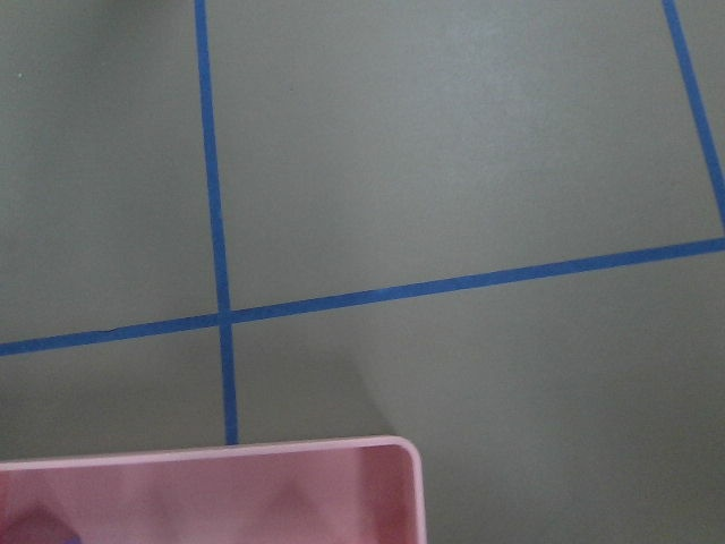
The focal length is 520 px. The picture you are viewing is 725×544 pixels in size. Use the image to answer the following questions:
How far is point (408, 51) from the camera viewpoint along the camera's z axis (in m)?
0.450

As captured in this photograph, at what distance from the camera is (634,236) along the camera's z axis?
0.404 meters

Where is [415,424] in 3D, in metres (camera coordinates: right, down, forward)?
(0.039, 0.115, 0.390)

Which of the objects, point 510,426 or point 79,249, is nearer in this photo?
point 510,426

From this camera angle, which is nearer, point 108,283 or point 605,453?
point 605,453

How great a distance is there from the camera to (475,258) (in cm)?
41.1

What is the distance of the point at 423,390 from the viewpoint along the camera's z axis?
15.52 inches

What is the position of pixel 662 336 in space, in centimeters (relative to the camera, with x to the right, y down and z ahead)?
(22.3, 4.9, 38.9)

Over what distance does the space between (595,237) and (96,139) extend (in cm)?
42.6

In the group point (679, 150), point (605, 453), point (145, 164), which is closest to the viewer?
point (605, 453)

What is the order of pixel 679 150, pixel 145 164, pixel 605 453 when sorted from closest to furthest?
pixel 605 453
pixel 679 150
pixel 145 164

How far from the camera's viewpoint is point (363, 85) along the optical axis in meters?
0.447

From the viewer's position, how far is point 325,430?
39.4 centimetres

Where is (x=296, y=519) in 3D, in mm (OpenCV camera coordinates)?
(-48, 182, 380)

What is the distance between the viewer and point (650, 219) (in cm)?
40.6

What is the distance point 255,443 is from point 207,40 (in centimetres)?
35.0

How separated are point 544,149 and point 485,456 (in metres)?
0.245

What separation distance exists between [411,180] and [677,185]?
0.683 feet

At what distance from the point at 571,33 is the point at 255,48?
272 mm

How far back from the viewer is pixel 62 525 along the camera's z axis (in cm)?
39.2

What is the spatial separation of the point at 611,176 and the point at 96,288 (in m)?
0.426

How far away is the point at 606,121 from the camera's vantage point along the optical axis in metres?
0.424
